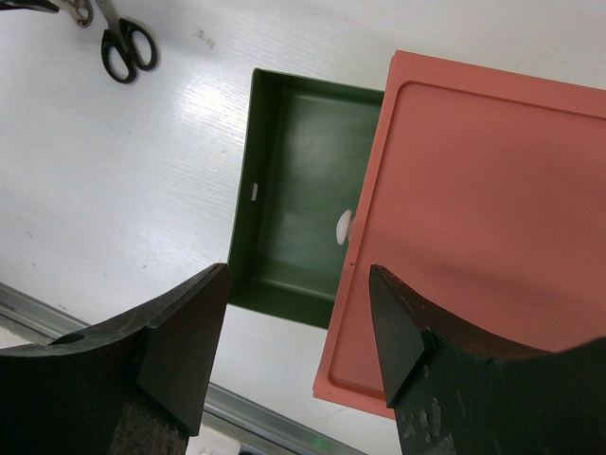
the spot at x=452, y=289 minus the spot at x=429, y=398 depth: 11.5 centimeters
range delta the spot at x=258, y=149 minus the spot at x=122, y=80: -11.5 centimeters
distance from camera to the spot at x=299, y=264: 34.7 centimeters
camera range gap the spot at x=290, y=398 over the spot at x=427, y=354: 38.2 centimeters
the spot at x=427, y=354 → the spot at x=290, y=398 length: 42.9 centimeters
